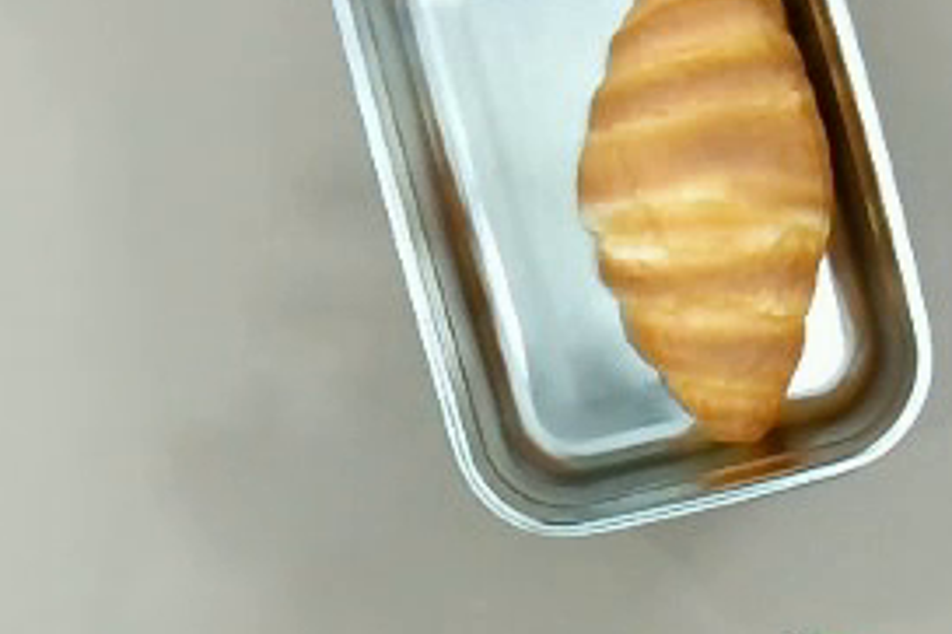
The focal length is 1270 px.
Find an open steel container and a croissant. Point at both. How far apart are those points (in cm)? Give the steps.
Open steel container: at (425, 225), depth: about 34.5 cm
Croissant: at (705, 162), depth: about 32.3 cm
Gap in the image plane: about 7.4 cm
Depth gap = 34.5 - 32.3 = 2.2 cm
Total distance = sqrt(gap in the image plane^2 + depth gap^2) = sqrt(7.4^2 + 2.2^2) = 7.7 cm
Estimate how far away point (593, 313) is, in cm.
37.5
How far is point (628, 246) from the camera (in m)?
0.339
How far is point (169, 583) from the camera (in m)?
0.418
